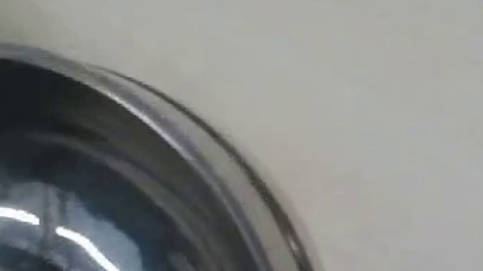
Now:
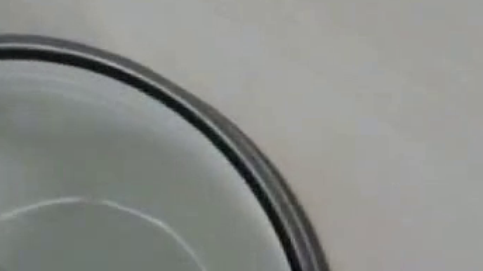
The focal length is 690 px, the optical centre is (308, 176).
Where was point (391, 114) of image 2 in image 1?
[362, 79]
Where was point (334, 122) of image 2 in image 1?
[305, 93]
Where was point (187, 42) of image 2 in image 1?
[143, 19]
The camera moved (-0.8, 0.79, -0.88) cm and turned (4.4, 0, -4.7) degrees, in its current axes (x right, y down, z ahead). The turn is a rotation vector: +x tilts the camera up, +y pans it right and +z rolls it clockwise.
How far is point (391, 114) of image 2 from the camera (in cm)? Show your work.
Same point in image 1: (362, 79)
Lens distortion: small
Without the rotation = (362, 79) rotated by (-4.4, 0, 4.7) degrees = (367, 137)
Shift in x = 367 - 391 = -24 px
Pixels from centre = 367 - 308 = 59 px
Depth = (focal length * move right - pixels from centre * move ahead) / shift = (690 * (-0.8) - 59 * (-0.88)) / (-24) = (-552 - (-51.92)) / (-24) = -500.08 / (-24) = 20.8 cm
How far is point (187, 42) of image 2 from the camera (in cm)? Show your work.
Same point in image 1: (143, 19)
Lens distortion: small
Without the rotation = (143, 19) rotated by (-4.4, 0, 4.7) degrees = (157, 61)
Shift in x = 157 - 187 = -30 px
Pixels from centre = 157 - 308 = -151 px
Depth = (focal length * move right - pixels from centre * move ahead) / shift = (690 * (-0.8) - (-151) * (-0.88)) / (-30) = (-552 - 132.88) / (-30) = -684.88 / (-30) = 22.8 cm
